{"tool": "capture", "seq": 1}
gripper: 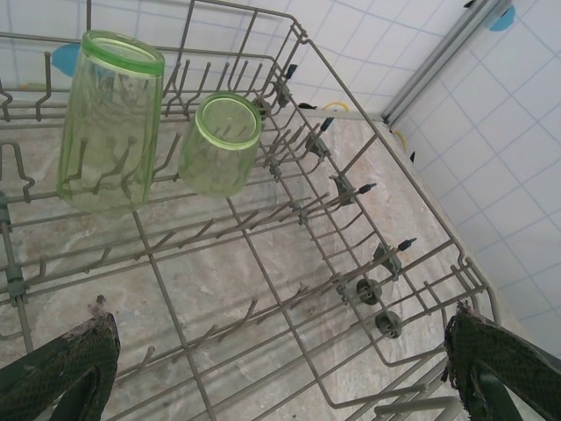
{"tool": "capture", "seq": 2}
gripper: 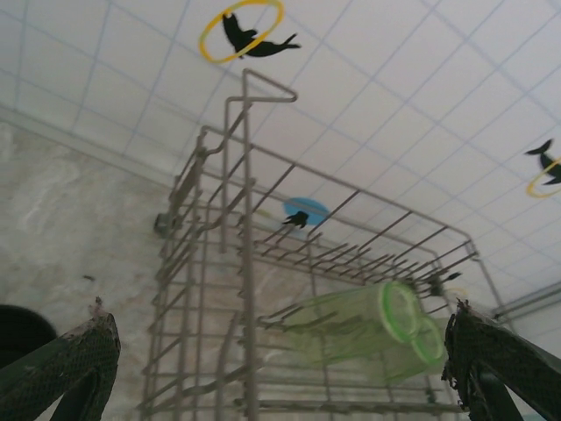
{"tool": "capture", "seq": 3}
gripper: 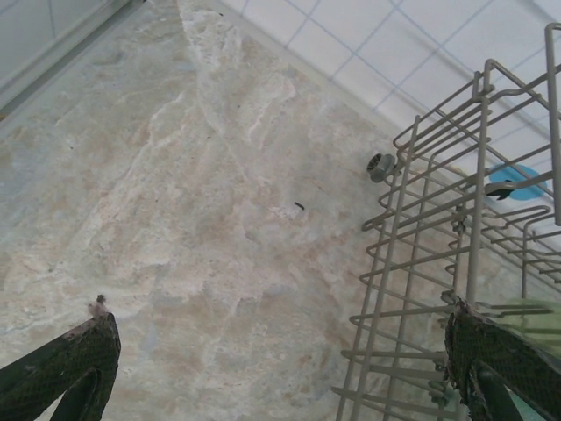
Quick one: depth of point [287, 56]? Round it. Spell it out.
Forty-three centimetres
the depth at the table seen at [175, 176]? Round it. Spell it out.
Thirty-two centimetres
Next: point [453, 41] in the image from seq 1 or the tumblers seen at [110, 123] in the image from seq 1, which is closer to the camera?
The tumblers seen at [110, 123] in the image from seq 1
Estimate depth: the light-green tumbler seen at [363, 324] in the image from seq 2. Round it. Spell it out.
Thirty-four centimetres
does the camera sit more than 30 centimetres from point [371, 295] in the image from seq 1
Yes
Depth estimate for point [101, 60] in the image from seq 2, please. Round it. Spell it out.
Forty-one centimetres
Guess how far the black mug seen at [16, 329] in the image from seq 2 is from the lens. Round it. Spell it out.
Twenty-six centimetres
